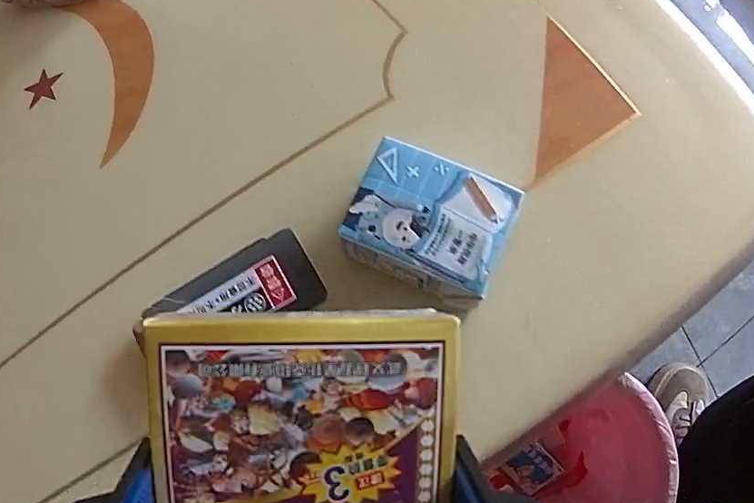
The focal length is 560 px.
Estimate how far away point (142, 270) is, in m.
0.351
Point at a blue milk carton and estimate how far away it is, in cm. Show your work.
Position in the image: (428, 231)
Edge pixels: (358, 189), (501, 252)
Size in pixels = sqrt((501 - 358)**2 + (252 - 189)**2) = 156 px
Actual size ~ 8.2 cm
Depth = focal length * actual size / size in pixels = 560 * 8.2 / 156 = 29.4 cm
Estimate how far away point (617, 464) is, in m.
0.546
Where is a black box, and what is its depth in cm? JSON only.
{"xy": [252, 283], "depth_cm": 30.8}
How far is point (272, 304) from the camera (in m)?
0.305
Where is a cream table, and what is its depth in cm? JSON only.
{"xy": [261, 30], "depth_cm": 36.9}
